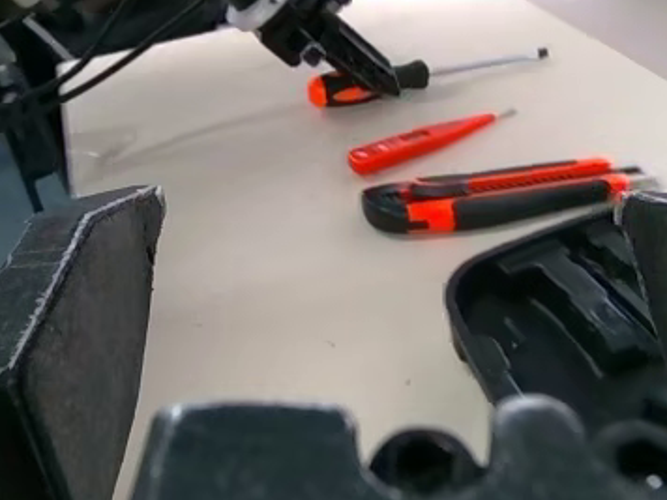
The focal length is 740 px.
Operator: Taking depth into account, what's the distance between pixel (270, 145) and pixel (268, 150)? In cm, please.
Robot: 0.6 centimetres.
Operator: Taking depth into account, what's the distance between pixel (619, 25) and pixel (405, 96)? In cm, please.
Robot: 19.7 centimetres.
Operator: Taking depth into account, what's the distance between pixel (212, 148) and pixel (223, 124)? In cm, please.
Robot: 3.3 centimetres.
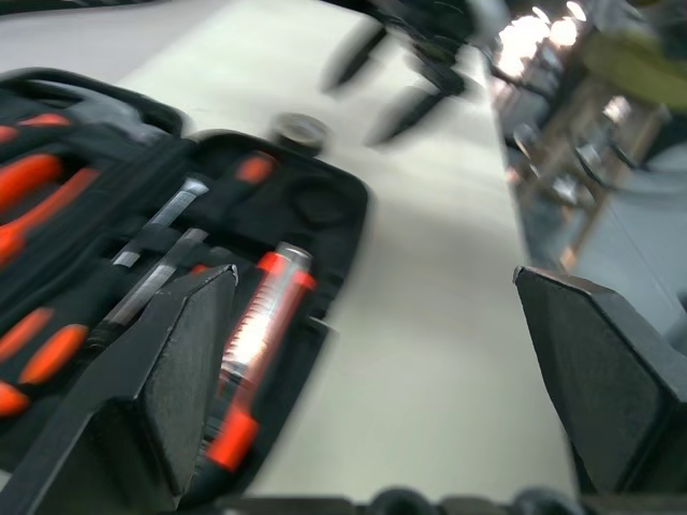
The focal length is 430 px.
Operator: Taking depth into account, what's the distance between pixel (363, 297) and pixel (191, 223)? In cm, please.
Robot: 11.4 centimetres.
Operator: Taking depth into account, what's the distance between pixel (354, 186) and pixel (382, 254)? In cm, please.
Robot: 5.4 centimetres.
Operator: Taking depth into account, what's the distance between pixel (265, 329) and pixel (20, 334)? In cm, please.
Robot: 10.5 centimetres.
